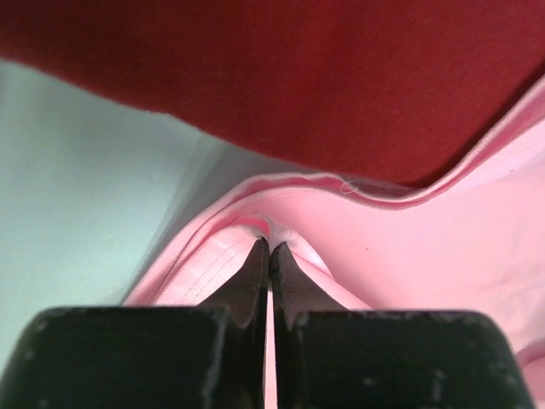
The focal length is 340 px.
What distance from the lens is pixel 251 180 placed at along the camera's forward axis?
0.524ft

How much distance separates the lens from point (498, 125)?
9.7cm

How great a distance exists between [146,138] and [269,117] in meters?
0.09

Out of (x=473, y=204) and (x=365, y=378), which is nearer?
(x=365, y=378)

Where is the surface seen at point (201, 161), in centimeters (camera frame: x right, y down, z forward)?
(-3.4, -2.0, 16.2)

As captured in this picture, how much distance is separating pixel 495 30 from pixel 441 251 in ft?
0.65

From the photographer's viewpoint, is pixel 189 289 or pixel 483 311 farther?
pixel 483 311

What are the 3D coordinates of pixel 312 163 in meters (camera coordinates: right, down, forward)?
(0.011, -0.011, 0.093)

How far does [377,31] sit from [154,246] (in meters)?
0.14

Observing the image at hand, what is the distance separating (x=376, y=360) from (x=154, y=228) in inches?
5.96

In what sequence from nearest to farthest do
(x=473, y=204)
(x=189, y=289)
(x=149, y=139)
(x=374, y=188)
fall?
(x=374, y=188) < (x=149, y=139) < (x=189, y=289) < (x=473, y=204)

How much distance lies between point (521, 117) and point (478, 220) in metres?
0.18

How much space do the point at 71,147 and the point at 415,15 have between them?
13.5cm

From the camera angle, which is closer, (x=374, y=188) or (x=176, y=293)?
(x=374, y=188)

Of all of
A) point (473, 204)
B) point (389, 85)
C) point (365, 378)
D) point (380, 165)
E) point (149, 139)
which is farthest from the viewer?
point (473, 204)

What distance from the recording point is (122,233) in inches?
6.38

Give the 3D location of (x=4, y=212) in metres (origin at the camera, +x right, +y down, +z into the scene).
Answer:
(-0.113, 0.003, 0.142)

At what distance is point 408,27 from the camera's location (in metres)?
0.07

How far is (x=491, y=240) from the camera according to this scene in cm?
26.2

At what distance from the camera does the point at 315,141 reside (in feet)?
0.28

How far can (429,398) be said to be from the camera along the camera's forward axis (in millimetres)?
29

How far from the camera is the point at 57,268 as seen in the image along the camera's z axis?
15.8cm

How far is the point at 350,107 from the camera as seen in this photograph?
0.08m
